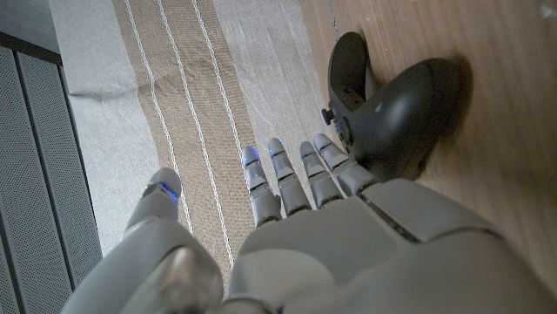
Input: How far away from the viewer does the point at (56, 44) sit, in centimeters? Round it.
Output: 123cm, roughly.
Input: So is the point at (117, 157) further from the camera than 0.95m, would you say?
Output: no
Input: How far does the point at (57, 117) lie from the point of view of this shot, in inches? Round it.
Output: That's 47in.
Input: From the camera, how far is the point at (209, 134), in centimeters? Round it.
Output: That's 59cm.
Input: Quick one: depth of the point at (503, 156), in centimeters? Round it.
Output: Its depth is about 9cm.
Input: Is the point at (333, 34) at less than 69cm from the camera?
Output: yes
